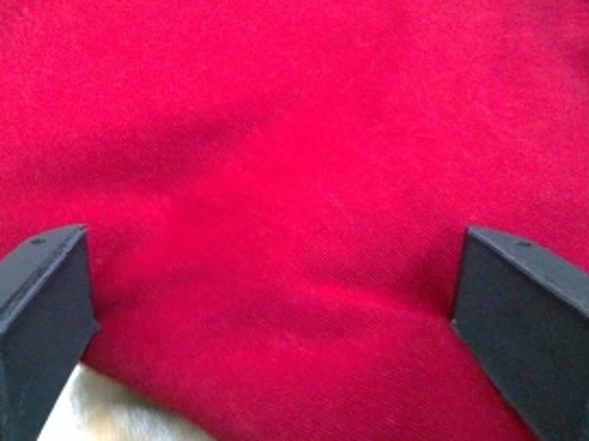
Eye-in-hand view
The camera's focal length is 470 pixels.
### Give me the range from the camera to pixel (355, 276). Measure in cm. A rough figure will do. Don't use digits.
Twelve centimetres.

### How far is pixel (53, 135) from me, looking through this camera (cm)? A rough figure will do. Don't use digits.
Thirteen centimetres.

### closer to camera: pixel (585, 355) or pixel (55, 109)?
Pixel (585, 355).

